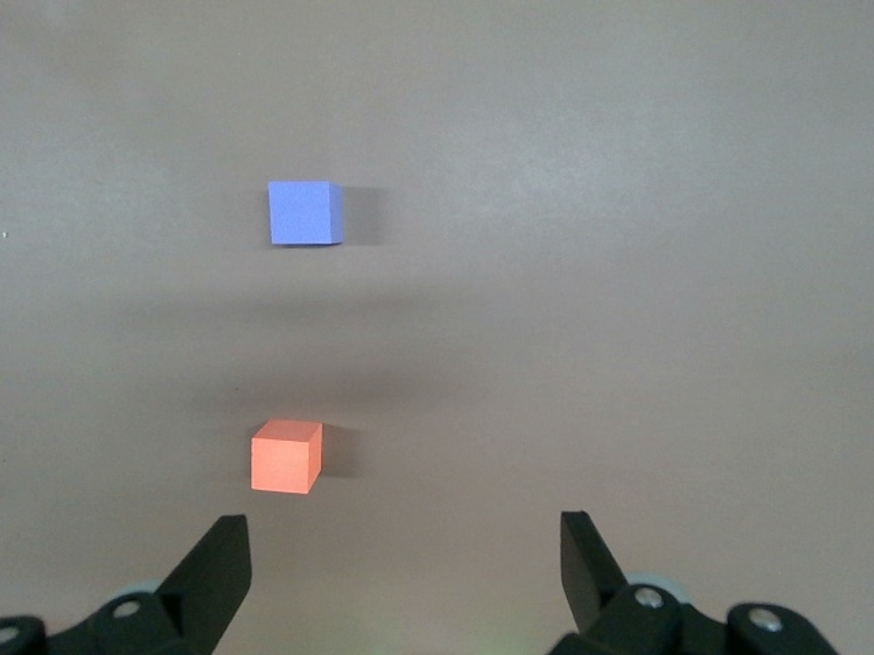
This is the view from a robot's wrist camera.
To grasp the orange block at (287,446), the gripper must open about 2.9 in.
